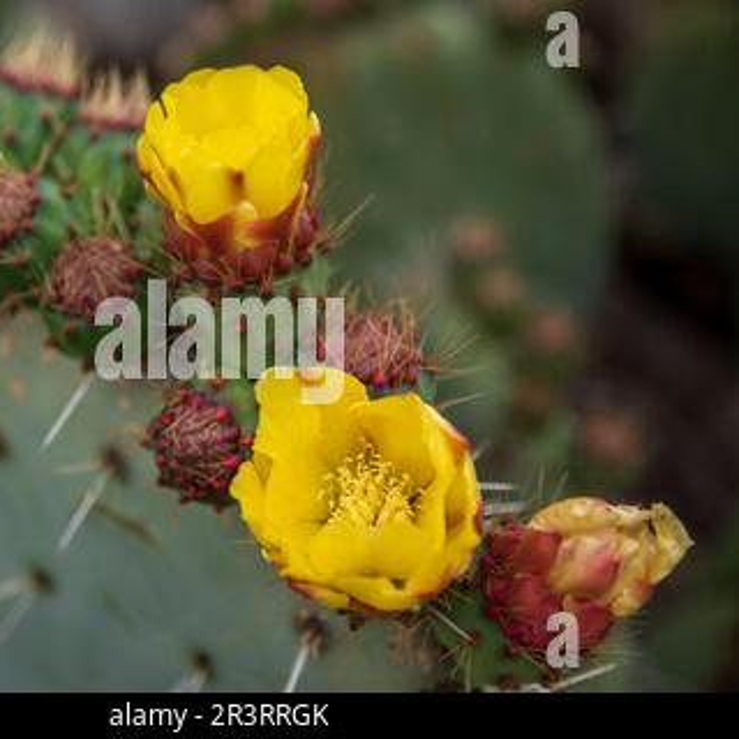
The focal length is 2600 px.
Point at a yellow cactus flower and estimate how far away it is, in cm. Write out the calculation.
Pixel: (359, 495)
Edge pixels: (257, 398), (463, 573)
Span in the image = √((463 − 257)² + (573 − 398)²) = 270 px
Real span ≈ 6.8 cm
Distance from the camera = focal length × real span ÷ span in the image = 2600 × 6.8 ÷ 270 = 65.5 cm
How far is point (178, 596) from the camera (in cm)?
82.1
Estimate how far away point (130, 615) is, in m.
0.85
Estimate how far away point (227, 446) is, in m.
0.70
